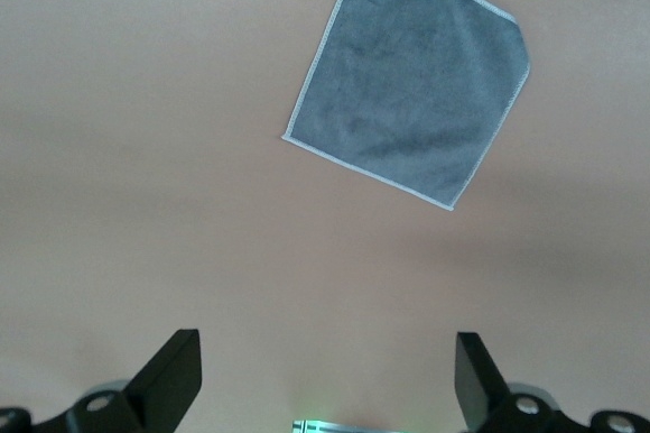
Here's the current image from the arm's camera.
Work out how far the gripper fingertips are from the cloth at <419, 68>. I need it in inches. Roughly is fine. 16 inches, roughly.
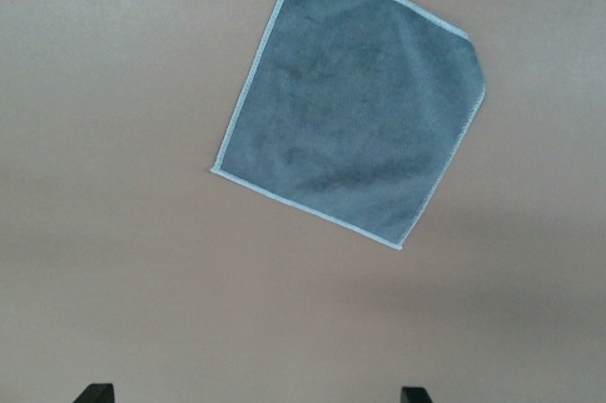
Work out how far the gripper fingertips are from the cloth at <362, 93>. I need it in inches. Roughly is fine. 16 inches, roughly.
